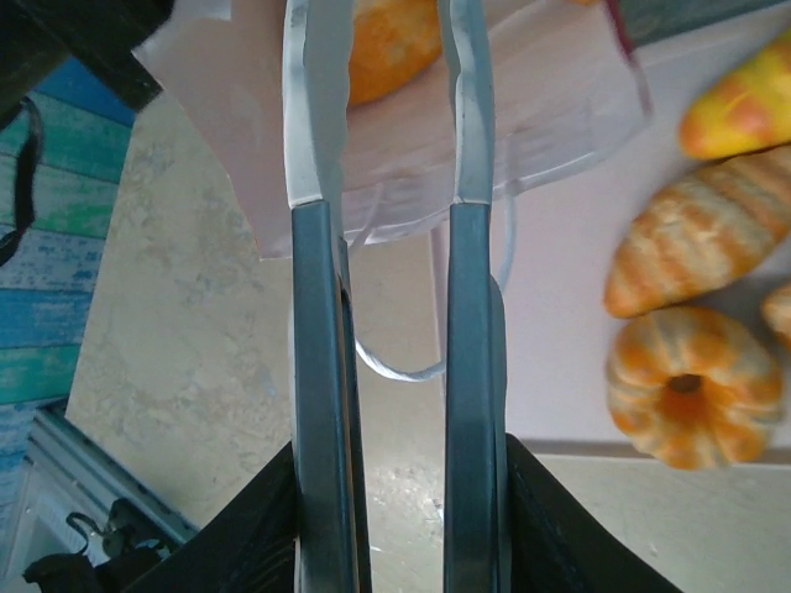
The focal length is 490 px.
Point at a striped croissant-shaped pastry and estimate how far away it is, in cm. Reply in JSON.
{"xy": [712, 225], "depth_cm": 26.6}
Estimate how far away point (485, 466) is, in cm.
7.7
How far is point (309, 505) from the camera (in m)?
0.076
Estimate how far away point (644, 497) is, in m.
0.316
